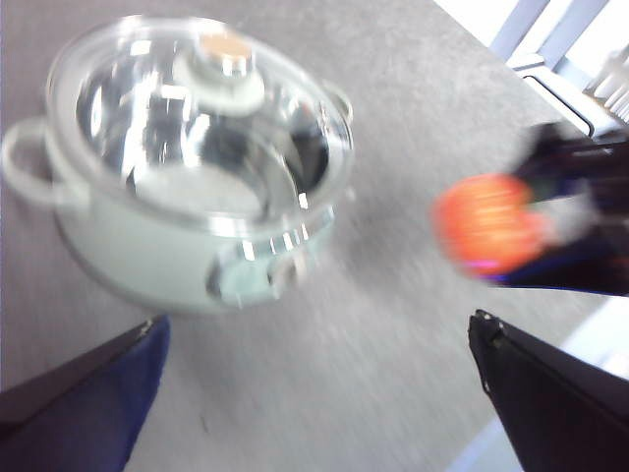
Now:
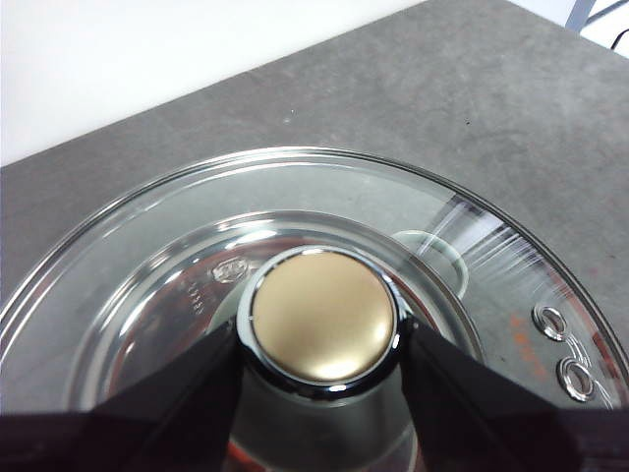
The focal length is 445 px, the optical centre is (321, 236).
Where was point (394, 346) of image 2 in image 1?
moved
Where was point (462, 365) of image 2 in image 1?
on the gripper
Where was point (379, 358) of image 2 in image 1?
moved
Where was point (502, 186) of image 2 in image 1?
[398, 120]
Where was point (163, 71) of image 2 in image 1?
out of view
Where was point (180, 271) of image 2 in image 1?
out of view
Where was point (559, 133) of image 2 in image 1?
[449, 100]
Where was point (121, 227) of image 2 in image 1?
out of view
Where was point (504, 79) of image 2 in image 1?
[419, 54]
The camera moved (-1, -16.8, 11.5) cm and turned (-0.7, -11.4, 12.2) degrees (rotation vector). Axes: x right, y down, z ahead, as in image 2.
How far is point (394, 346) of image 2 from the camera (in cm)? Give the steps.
Match in image 1: it moved, so can't triangulate
Depth by eye ≈ 11.0 cm
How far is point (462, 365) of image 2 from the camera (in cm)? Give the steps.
Match in image 1: it moves with the camera, so can't triangulate
Depth by eye ≈ 9.6 cm
